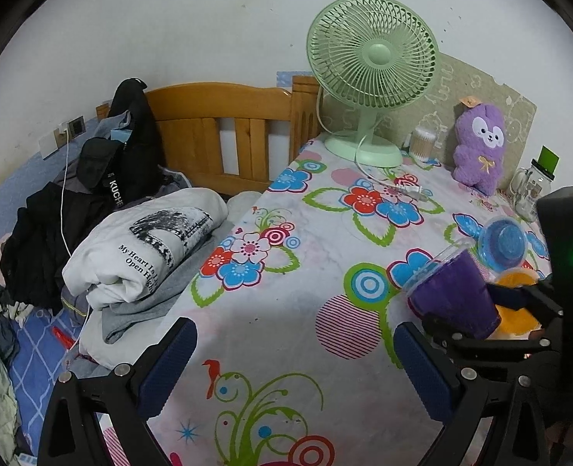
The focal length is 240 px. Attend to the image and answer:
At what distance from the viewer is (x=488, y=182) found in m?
0.38

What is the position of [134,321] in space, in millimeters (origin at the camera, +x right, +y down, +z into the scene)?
(-249, 137, 308)

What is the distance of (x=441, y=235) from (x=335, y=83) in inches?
11.13

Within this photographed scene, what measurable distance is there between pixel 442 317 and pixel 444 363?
0.339ft

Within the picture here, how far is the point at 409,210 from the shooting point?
31.3 centimetres

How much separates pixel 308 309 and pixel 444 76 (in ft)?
1.92

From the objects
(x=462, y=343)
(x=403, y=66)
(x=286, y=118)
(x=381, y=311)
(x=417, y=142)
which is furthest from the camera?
(x=286, y=118)

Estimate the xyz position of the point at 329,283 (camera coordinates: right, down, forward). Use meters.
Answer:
(0.040, 0.047, 0.213)

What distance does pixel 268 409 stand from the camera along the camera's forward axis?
12.8 cm

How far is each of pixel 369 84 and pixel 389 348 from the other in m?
0.35

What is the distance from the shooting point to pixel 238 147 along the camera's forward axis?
65.6 cm

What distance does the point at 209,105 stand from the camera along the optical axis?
585mm

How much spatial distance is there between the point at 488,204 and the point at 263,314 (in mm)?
497

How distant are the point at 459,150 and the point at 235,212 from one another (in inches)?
21.52

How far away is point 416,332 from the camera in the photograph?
0.292 ft

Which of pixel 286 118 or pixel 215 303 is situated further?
pixel 286 118

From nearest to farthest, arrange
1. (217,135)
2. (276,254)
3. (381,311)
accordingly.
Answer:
1. (381,311)
2. (276,254)
3. (217,135)

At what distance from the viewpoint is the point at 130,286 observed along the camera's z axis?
11.46 inches

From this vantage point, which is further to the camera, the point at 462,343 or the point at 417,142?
the point at 417,142

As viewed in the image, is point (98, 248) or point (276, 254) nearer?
point (276, 254)

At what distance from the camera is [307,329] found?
0.18 metres

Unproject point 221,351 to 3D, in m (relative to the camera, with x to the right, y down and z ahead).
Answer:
(-0.050, 0.089, 0.160)

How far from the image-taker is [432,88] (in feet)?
1.32
